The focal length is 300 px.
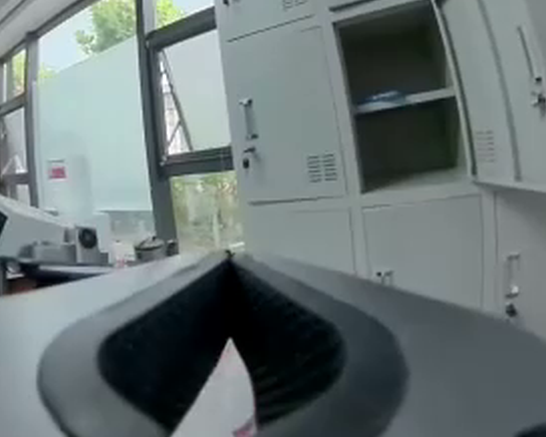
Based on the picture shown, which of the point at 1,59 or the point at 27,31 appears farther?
the point at 1,59

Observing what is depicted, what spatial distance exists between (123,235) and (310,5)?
205.7 cm

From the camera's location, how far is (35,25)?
81.00 inches

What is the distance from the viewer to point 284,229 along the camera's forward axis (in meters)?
0.812

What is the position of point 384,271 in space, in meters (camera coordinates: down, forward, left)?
(0.133, 0.738, -0.260)

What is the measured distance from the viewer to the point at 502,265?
647 mm

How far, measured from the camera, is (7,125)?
2.672 m

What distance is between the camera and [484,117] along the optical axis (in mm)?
527

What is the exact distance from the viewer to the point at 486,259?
0.656 m

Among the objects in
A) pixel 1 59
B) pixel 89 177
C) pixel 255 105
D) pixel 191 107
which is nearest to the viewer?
pixel 255 105

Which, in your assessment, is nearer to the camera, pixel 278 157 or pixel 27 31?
pixel 278 157

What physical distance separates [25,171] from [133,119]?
1812 mm

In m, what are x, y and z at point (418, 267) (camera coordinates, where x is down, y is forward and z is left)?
(0.126, 0.709, -0.332)

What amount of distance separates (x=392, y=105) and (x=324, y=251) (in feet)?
1.300

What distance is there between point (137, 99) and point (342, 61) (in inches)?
65.92

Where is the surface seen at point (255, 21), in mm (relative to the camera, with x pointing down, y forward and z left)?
(-513, 682, 38)

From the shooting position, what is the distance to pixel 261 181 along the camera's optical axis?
2.614ft

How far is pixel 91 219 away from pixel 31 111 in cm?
193.0

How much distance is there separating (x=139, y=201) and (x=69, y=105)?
3.751ft

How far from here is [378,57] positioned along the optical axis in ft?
2.833

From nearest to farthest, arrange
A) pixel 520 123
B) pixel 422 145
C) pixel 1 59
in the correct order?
pixel 520 123 < pixel 422 145 < pixel 1 59

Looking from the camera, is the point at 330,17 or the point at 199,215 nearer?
the point at 330,17

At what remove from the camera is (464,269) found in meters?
0.677
